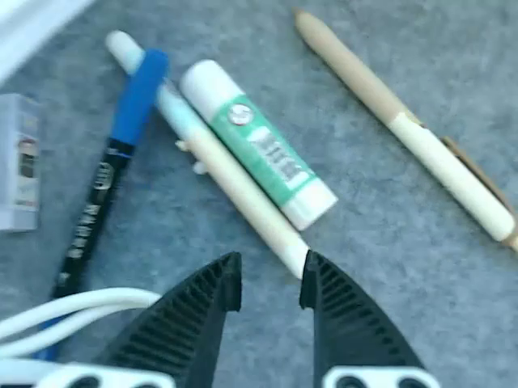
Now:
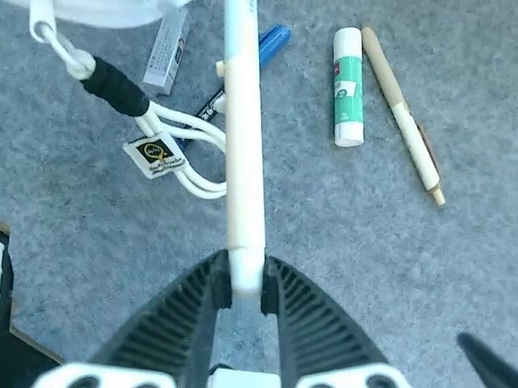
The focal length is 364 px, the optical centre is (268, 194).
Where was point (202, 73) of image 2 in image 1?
[77, 177]
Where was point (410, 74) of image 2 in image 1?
[400, 60]
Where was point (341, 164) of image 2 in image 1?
[335, 245]
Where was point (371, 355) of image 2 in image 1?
on the gripper
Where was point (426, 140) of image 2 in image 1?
[464, 159]
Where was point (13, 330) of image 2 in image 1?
out of view
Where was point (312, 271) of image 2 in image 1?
out of view
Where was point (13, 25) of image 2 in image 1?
out of view
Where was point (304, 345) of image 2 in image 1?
on the gripper
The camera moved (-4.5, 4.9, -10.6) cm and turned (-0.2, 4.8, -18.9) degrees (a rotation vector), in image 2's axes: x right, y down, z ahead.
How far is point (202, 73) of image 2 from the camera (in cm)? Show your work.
In image 1: (77, 177)
Lens distortion: small
With the camera's turn undone = (77, 177) rotated by (0.2, -4.8, 18.9) degrees = (54, 106)
Parallax in x = 54 − 202 = -148 px
Pixels from centre = 54 − 268 = -214 px
Depth = (focal length × move right − pixels from centre × move ahead) / parallax = (364 × (-4.5) − (-214) × (-10.6)) / (-148) = (-1638 − 2268.4) / (-148) = -3906.4 / (-148) = 26.4 cm
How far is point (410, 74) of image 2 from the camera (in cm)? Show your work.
In image 1: (400, 60)
Lens distortion: small
With the camera's turn undone = (400, 60) rotated by (0.2, -4.8, 18.9) degrees = (402, 106)
Parallax in y = 106 − 74 = 32 px
Pixels from centre = 106 − 194 = -88 px
Depth = (focal length × move down − pixels from centre × move ahead) / parallax = (364 × 4.9 − (-88) × (-10.6)) / 32 = (1783.6 − 932.8) / 32 = 850.8 / 32 = 26.6 cm
